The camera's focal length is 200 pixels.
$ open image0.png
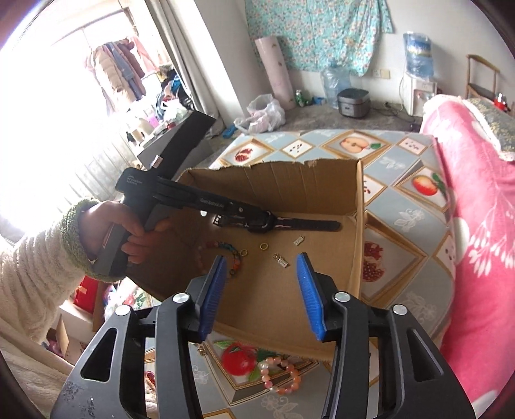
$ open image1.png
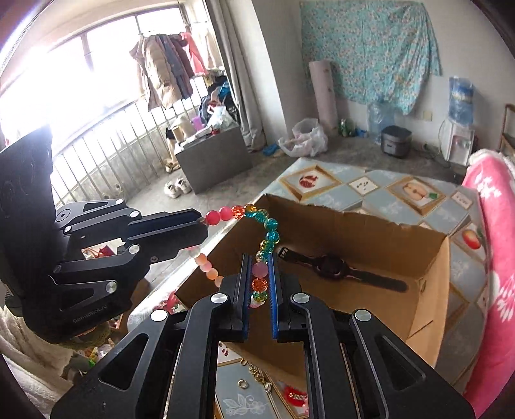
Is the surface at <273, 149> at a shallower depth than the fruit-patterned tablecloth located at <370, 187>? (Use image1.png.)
no
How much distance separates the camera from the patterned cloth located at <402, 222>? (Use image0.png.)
Approximately 256 millimetres.
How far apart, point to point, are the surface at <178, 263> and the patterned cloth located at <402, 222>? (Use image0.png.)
Approximately 381 millimetres.
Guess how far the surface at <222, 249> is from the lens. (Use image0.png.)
Depth: 339 millimetres.
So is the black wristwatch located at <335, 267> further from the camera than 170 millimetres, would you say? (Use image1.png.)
yes
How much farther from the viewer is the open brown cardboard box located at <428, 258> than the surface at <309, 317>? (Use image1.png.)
143 millimetres farther.
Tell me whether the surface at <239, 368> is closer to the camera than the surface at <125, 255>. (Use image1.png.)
no
